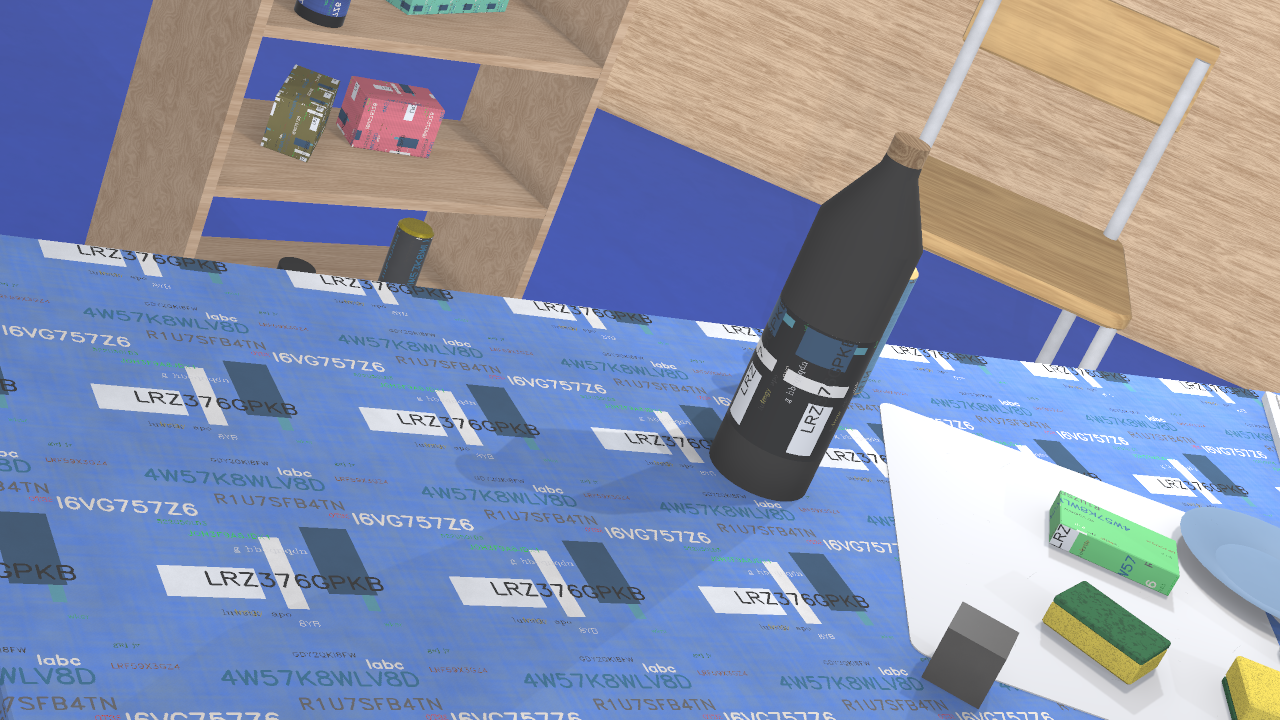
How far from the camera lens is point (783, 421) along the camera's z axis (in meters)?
1.604

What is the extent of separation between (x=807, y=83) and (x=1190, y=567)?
286.3 cm

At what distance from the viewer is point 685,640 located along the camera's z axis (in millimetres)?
1411

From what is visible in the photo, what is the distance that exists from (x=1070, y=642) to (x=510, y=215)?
1.362 meters

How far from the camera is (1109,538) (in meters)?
1.753

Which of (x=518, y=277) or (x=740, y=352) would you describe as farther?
(x=518, y=277)

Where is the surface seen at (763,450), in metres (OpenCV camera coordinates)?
(0.099, 0.073, 1.618)

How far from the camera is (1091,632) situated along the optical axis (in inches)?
62.95

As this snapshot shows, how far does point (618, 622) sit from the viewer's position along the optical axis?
1.399 meters

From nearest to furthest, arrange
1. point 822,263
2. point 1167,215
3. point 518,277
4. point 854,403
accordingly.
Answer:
point 822,263, point 854,403, point 518,277, point 1167,215

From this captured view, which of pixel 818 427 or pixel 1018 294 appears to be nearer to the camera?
pixel 818 427

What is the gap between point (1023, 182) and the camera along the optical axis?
456.1 cm

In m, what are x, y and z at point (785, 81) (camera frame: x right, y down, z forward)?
(0.331, -0.633, 4.569)

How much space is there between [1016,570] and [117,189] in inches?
58.25

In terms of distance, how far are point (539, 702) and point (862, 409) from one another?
0.653 m

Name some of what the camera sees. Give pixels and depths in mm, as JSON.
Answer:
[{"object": "bottle", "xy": [824, 328], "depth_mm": 1568}, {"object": "box", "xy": [1113, 543], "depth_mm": 1748}]

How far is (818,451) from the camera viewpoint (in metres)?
1.630

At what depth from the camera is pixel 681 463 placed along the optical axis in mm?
1634
